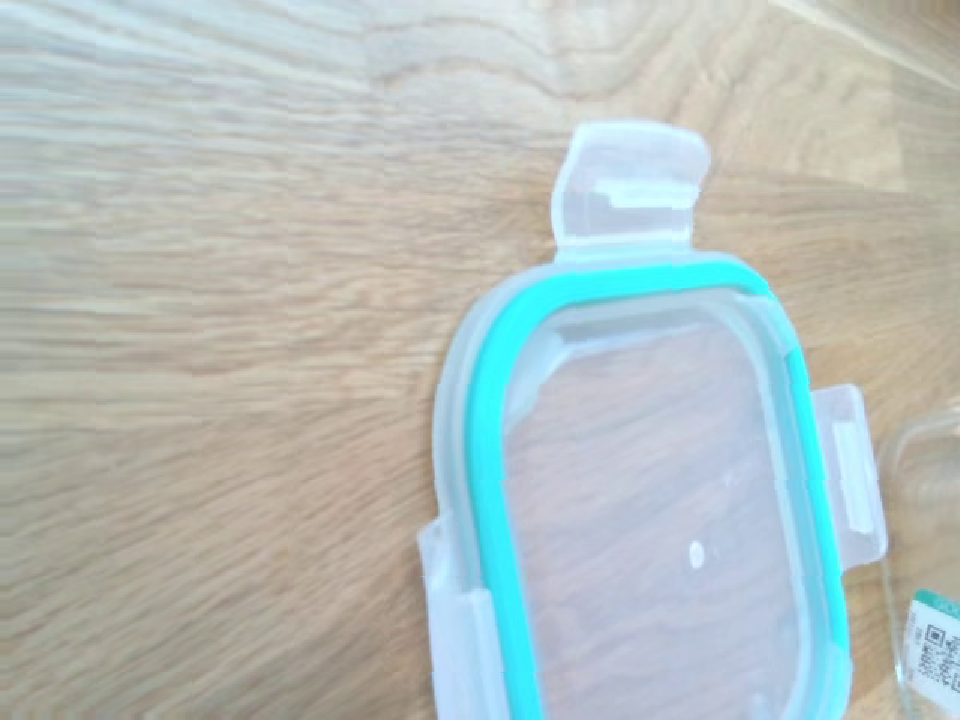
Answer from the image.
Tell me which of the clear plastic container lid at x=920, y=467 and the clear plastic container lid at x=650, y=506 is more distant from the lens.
clear plastic container lid at x=920, y=467

